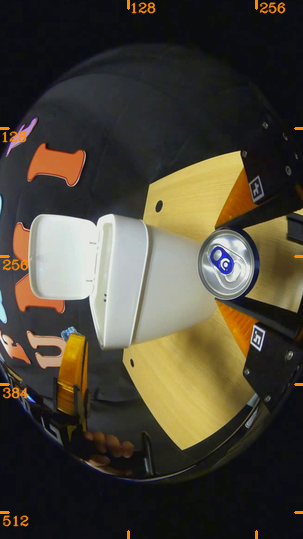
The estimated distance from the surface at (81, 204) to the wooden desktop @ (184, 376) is 64.0 centimetres.
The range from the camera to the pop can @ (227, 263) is 10.8 centimetres.
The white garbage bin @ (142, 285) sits 17.1 centimetres from the camera.
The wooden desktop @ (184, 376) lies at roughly 32.2 centimetres from the camera.
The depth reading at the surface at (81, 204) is 43.9 centimetres.
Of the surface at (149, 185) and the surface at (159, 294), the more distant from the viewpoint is the surface at (149, 185).
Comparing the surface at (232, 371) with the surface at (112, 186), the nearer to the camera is the surface at (232, 371).
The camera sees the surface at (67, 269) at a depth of 28.8 centimetres.
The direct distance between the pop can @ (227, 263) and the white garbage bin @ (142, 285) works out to 10.4 centimetres.
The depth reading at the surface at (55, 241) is 25.2 centimetres.
